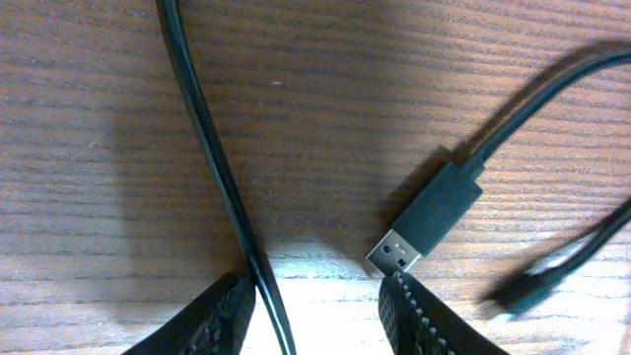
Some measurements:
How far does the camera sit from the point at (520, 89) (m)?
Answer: 0.103
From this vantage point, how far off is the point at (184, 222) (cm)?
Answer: 9.0
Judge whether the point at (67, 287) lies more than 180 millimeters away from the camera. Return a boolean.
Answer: False
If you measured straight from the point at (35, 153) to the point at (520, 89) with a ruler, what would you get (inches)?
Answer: 5.5
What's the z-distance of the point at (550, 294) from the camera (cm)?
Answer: 12.7
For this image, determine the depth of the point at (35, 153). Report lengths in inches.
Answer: 3.1
